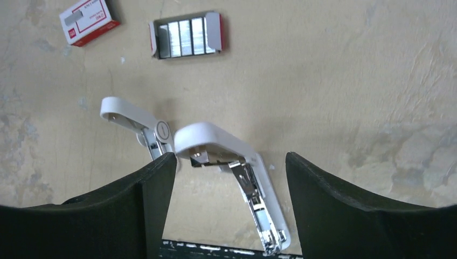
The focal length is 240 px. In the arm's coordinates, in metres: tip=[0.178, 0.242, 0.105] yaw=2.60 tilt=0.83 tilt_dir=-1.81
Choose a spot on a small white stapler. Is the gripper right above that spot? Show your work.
Small white stapler: pixel (207, 145)
Going straight down, the gripper lands at: (260, 137)
Offset right in the picture ≈ -0.013 m
Offset up in the picture ≈ 0.008 m (measured parallel to the ground, though from here the point appears below the landing spot)
Picture right, in the arm's axes = (cos(yaw), sin(yaw)) = (cos(2.60), sin(2.60)) = (-0.857, 0.516)
Picture up, in the arm's axes = (-sin(yaw), cos(yaw)) = (-0.516, -0.857)
Move = offset right × picture right + offset up × picture up = -0.013 × (-0.857, 0.516) + 0.008 × (-0.516, -0.857) = (0.007, -0.014) m
New position = tip + move = (0.178, 0.242) + (0.007, -0.014) = (0.185, 0.228) m
Length of the move = √(0.007² + (-0.014)²) = 0.016 m
Lined up (within 0.02 m)? 0.016 < 0.02, so yes
